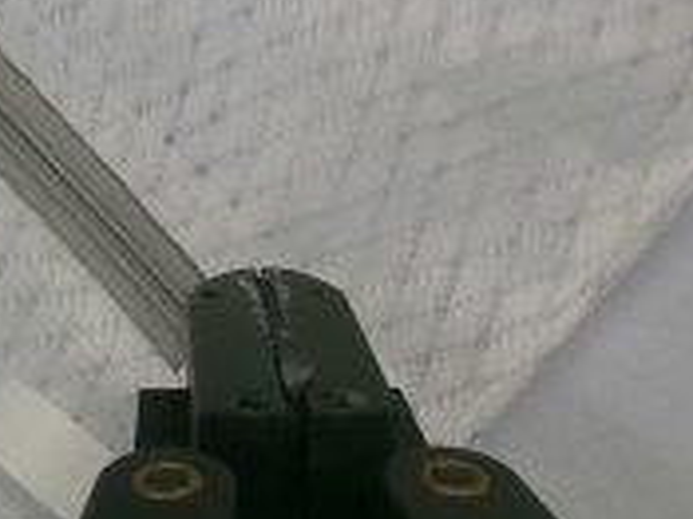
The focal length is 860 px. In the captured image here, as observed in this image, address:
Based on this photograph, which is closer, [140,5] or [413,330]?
[413,330]

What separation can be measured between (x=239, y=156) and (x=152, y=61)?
0.023m

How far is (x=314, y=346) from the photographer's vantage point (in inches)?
3.26

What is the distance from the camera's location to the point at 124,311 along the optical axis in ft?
0.350

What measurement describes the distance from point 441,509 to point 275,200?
67 millimetres

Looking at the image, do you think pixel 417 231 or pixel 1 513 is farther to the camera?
pixel 417 231

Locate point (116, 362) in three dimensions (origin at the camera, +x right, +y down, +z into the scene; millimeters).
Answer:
(-28, 13, 103)

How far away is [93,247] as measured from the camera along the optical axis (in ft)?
0.386

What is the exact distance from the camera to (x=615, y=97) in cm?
13.2

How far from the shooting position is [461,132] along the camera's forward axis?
0.130 meters

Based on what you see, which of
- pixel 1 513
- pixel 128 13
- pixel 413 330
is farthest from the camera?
pixel 128 13

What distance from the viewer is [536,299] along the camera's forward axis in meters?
0.120

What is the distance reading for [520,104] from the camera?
0.132 meters

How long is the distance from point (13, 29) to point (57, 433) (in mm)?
76

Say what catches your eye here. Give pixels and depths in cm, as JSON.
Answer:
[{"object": "small white tag", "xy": [33, 441], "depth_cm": 9.4}]

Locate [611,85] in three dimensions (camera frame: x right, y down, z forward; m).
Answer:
(0.037, -0.025, 0.133)

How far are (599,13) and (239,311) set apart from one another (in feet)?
0.262

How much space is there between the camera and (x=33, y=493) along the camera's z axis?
91 mm
